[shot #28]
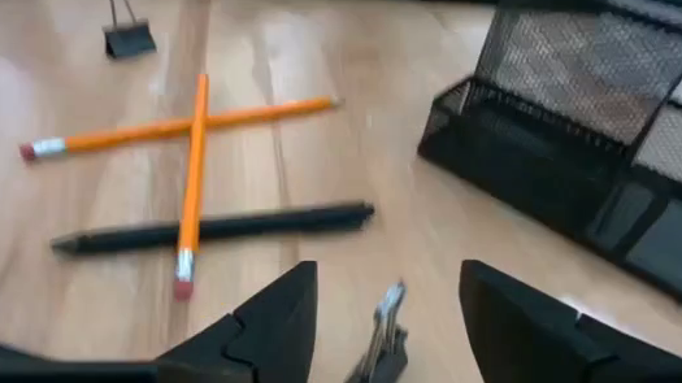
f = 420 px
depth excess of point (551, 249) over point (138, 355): 7 cm
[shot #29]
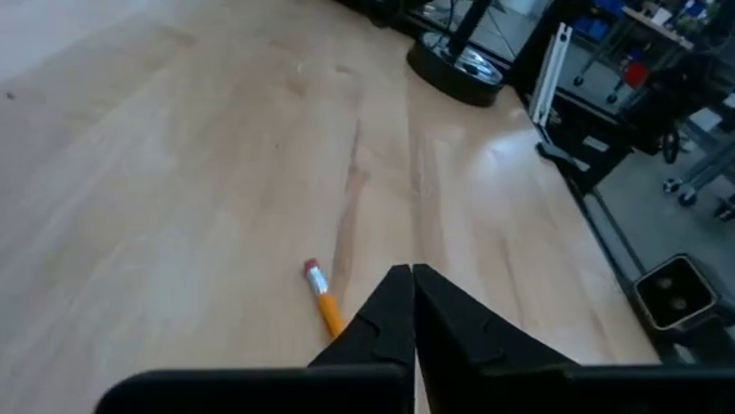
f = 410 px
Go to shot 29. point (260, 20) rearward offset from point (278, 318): 22 cm
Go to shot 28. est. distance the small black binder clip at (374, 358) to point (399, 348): 2 cm
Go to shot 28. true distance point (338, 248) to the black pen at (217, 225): 6 cm
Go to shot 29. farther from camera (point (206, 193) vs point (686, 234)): Point (686, 234)
